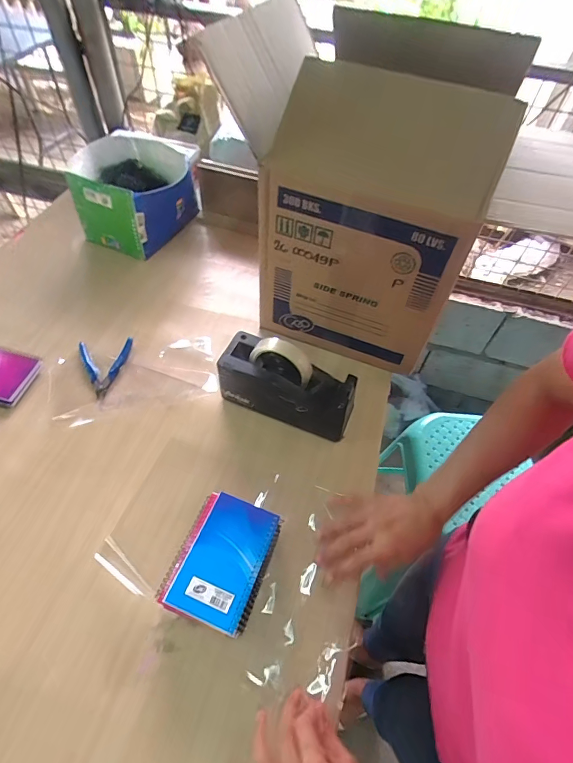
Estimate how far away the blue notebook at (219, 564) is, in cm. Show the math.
Edges: (250, 502), (197, 621)
Actual span ~ 14.5 cm
Apparent span = sqrt((250 - 197)**2 + (621 - 502)**2) = 130 px
Focal length ~ 400 px
Distance = focal length * actual span / apparent span = 400 * 14.5 / 130 = 44.6 cm
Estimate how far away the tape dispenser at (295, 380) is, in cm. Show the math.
Edges: (220, 356), (353, 409)
Actual span ~ 21.0 cm
Apparent span = sqrt((353 - 220)**2 + (409 - 356)**2) = 143 px
Distance = focal length * actual span / apparent span = 400 * 21.0 / 143 = 58.7 cm
